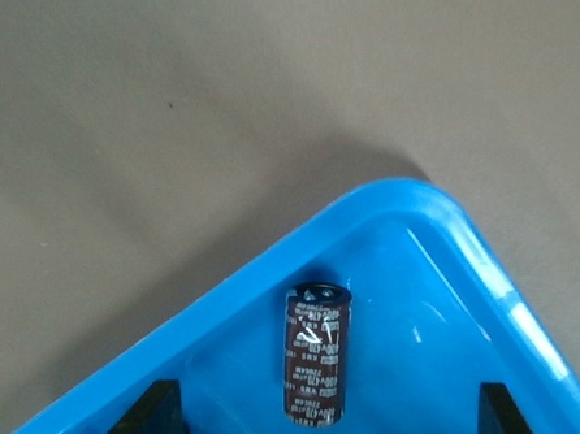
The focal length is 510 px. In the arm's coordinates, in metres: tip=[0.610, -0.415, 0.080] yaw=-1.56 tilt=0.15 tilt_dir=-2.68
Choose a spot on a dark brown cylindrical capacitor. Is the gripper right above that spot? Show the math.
Dark brown cylindrical capacitor: at (319, 309)
Going straight down, the gripper lands at: (329, 333)
Offset right in the image ≈ -0.004 m
Offset up in the image ≈ 0.011 m
Image right, in the arm's axes = (cos(yaw), sin(yaw)) = (cos(-1.56), sin(-1.56)) = (0.011, -1.000)
Image up, in the arm's axes = (-sin(yaw), cos(yaw)) = (1.000, 0.011)
Move = offset right × image right + offset up × image up = -0.004 × (0.011, -1.000) + 0.011 × (1.000, 0.011) = (0.011, 0.004) m
Goal = tip + move = (0.610, -0.415) + (0.011, 0.004) = (0.621, -0.411) m
Distance to move = √(0.011² + 0.004²) = 0.012 m
Lined up (within 0.02 m)? 0.012 < 0.02, so yes
